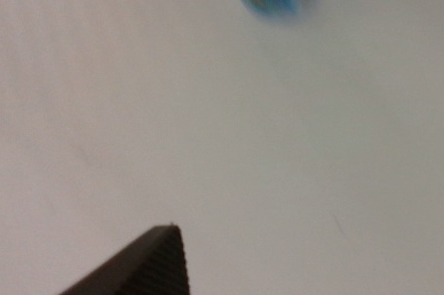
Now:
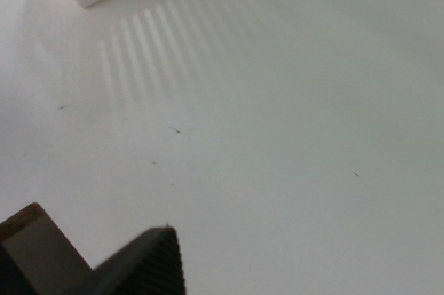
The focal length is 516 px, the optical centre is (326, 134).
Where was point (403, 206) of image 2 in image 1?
[395, 262]
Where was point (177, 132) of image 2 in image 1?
[71, 146]
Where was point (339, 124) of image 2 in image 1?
[311, 129]
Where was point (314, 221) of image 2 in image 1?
[273, 290]
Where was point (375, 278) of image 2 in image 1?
out of view
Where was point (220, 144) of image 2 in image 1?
[136, 168]
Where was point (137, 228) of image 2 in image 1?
out of view
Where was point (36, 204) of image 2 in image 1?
out of view
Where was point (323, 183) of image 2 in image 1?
[286, 230]
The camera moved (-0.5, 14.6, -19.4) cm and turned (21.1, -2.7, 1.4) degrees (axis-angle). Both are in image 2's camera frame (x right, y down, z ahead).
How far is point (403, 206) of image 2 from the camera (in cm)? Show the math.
In image 1: (395, 262)
Lens distortion: small
Without the rotation = (395, 262) rotated by (-21.1, 2.7, -1.4) degrees = (442, 495)
Parallax in y = 495 − 206 = 289 px
Pixels from centre = 495 − 134 = 361 px
Depth = (focal length × move down − pixels from centre × move ahead) / parallax = (516 × 14.6 − 361 × (-19.4)) / 289 = (7533.6 − (-7003.4)) / 289 = 14537 / 289 = 50.3 cm
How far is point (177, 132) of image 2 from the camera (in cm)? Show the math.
In image 1: (71, 146)
Lens distortion: small
Without the rotation = (71, 146) rotated by (-21.1, 2.7, -1.4) degrees = (84, 351)
Parallax in y = 351 − 132 = 219 px
Pixels from centre = 351 − 134 = 217 px
Depth = (focal length × move down − pixels from centre × move ahead) / parallax = (516 × 14.6 − 217 × (-19.4)) / 219 = (7533.6 − (-4209.8)) / 219 = 11743.4 / 219 = 53.6 cm
